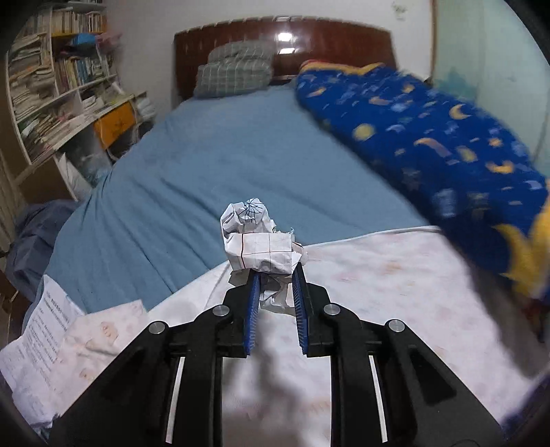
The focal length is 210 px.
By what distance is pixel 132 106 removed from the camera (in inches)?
42.09

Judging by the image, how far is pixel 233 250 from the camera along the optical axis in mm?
114

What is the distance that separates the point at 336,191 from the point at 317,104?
0.481 meters

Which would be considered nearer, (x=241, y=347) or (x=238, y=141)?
(x=241, y=347)

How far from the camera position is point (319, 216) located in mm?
340

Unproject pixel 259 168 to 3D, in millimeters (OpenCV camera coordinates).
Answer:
(-34, -119, 455)

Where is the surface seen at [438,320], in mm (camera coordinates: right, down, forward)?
(206, 123, 186)

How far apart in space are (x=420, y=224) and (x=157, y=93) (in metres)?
1.928

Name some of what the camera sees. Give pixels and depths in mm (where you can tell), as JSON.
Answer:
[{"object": "light blue sheet", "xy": [223, 155], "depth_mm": 510}, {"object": "cloth", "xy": [395, 282], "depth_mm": 238}, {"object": "printed paper sheet", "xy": [37, 330]}]

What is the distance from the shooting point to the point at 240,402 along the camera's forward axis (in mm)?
148

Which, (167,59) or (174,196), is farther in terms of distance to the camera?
(167,59)

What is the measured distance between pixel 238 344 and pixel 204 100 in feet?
4.452

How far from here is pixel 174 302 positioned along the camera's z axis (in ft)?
0.727

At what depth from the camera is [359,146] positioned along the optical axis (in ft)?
1.569

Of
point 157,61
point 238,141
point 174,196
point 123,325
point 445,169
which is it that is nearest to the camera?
point 123,325

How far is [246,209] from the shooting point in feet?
0.437

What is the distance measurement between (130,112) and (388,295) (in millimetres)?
1635

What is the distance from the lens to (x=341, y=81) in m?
0.903
